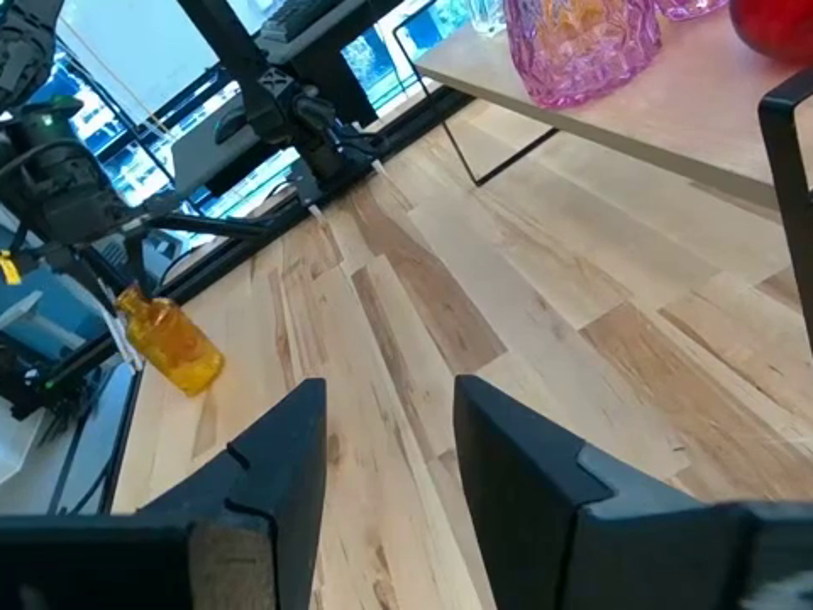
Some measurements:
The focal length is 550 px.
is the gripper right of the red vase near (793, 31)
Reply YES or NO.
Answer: NO
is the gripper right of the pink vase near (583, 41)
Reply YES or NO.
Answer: NO
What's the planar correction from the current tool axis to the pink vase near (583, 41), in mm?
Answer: right: 107 and up: 83
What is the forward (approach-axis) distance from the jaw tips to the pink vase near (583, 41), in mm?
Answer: 198
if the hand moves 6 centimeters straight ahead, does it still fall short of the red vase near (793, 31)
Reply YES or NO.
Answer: YES
